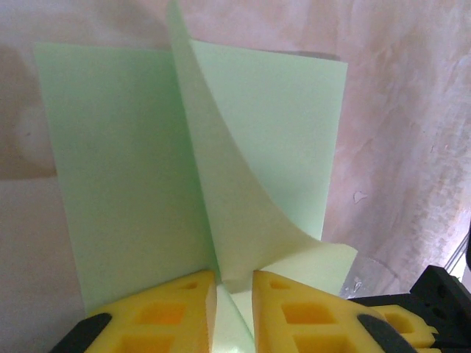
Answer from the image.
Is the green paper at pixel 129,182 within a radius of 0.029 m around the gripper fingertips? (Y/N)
N
